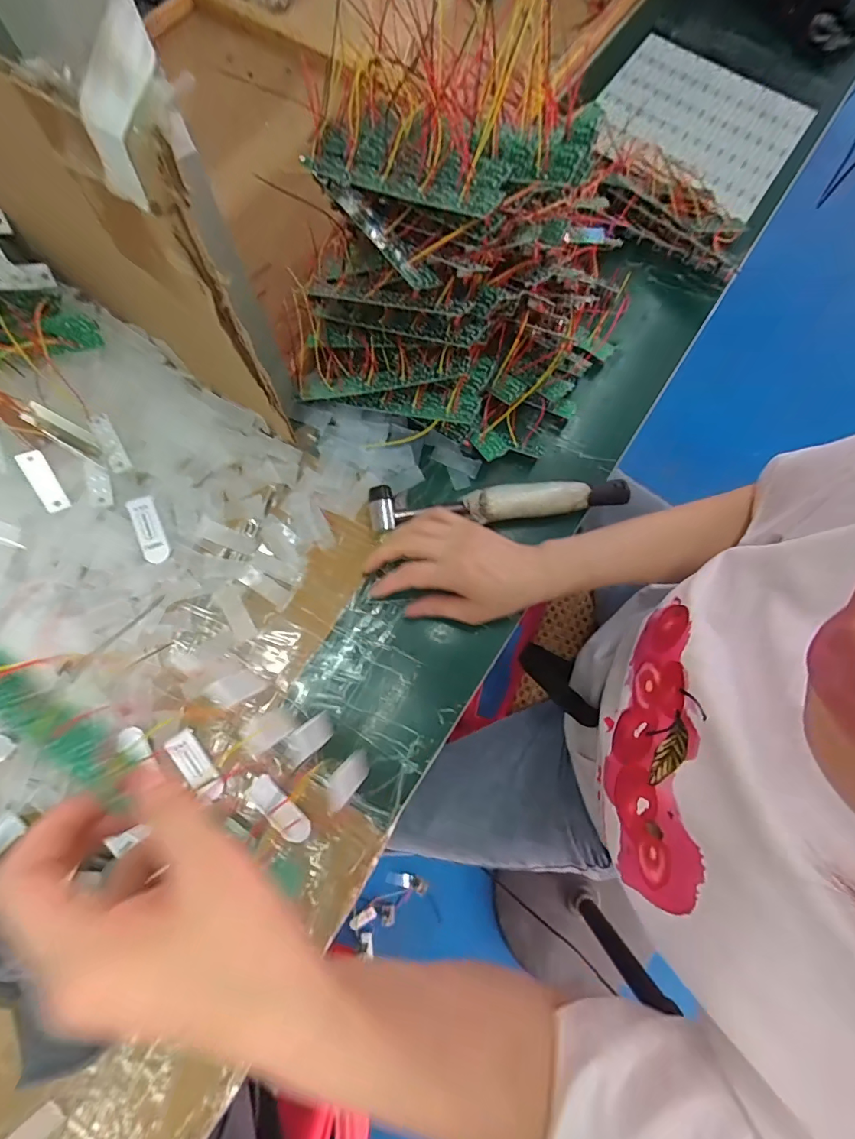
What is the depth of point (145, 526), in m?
0.382
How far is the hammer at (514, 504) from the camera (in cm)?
42.4
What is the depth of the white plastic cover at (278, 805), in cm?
36.0
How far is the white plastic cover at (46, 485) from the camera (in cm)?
36.1
